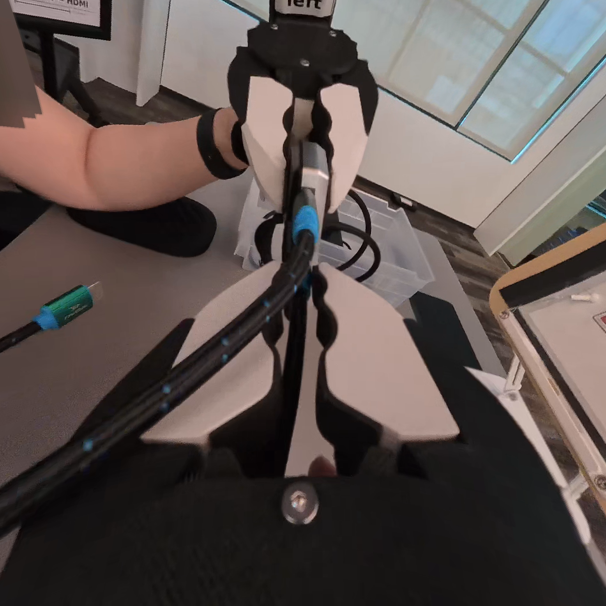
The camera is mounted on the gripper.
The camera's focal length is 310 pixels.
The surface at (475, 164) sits 9.6 feet from the camera.
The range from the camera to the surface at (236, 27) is 7.0 feet.
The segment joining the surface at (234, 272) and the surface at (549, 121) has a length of 11.5 feet.
